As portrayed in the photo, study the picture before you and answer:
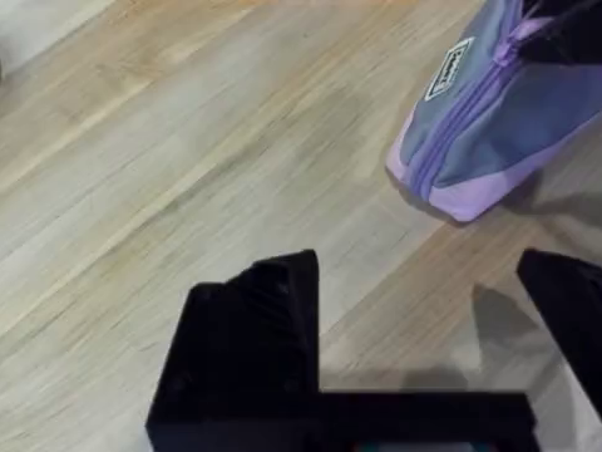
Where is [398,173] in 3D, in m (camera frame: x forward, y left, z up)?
(0.297, -0.064, 0.034)

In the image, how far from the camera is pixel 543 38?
0.598 ft

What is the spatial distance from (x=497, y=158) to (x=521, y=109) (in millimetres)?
33

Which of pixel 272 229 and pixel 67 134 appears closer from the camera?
pixel 272 229

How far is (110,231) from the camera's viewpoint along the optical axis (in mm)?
314

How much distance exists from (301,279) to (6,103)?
0.32m

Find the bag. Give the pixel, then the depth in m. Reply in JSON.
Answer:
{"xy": [494, 119], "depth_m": 0.232}

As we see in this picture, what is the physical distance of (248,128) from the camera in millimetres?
331

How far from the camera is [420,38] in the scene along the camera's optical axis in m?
0.34

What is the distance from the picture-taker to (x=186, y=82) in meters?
0.35

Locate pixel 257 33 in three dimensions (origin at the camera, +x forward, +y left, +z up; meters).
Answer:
(0.360, 0.034, 0.150)

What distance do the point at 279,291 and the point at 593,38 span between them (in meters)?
0.15

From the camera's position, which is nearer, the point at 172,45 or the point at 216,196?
the point at 216,196

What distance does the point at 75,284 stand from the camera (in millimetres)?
303

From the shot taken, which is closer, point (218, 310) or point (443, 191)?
point (218, 310)

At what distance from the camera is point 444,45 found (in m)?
0.34

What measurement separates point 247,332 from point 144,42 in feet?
1.00

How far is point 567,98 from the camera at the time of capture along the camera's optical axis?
22.9cm
